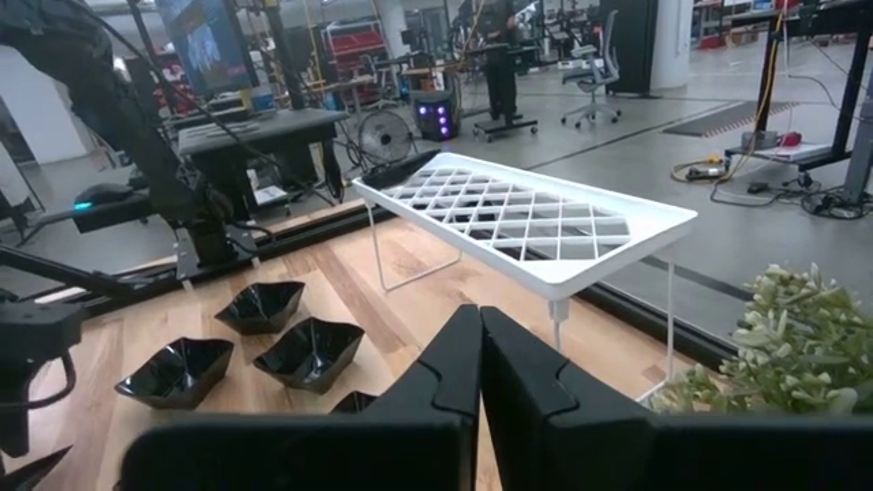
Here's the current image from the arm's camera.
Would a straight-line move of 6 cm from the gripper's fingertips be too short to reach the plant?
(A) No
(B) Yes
B

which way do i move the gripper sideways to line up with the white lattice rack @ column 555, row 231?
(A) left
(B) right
B

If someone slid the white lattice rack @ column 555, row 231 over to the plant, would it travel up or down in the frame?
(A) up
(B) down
B

